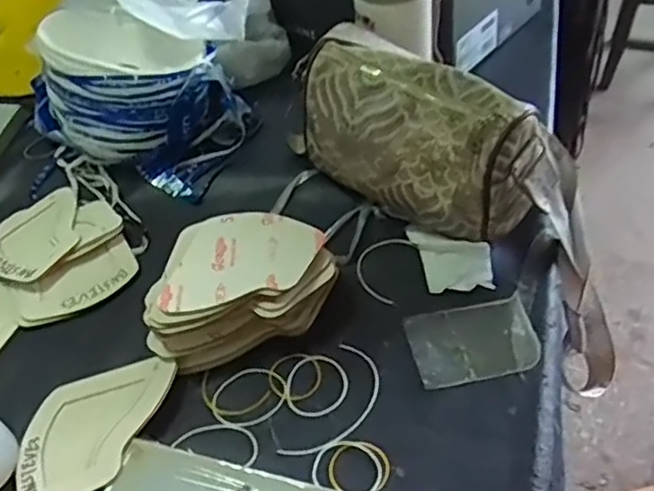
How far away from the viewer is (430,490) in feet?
1.554

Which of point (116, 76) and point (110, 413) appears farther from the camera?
point (116, 76)

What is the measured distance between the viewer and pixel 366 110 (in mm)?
632

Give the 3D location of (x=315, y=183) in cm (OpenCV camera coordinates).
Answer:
(-1.2, -6.7, 71.3)

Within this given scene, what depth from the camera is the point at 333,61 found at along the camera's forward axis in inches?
24.89

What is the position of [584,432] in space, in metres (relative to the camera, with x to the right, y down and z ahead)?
(0.501, 0.363, 1.290)

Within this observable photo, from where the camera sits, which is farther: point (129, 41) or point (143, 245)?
point (129, 41)

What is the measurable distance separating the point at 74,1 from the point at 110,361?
486 mm

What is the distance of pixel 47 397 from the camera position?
1.832 feet

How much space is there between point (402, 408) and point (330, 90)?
30.4 cm

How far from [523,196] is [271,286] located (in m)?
0.240

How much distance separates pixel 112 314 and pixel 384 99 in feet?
1.073

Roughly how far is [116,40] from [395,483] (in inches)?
24.08

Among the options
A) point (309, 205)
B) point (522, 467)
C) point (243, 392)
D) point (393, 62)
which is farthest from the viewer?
point (309, 205)

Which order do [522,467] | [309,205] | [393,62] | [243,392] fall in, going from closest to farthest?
1. [522,467]
2. [243,392]
3. [393,62]
4. [309,205]

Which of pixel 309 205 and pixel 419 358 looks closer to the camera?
pixel 419 358

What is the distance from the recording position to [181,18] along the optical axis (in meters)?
0.719

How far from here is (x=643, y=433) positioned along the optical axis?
1287 mm

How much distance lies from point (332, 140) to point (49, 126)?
0.358 meters

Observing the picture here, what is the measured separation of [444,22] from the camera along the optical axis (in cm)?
76.0

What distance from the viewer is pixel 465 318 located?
23.31 inches

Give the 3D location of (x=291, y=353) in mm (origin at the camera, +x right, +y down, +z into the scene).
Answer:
(-31, 94, 573)

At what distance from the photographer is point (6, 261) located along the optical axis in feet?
2.155
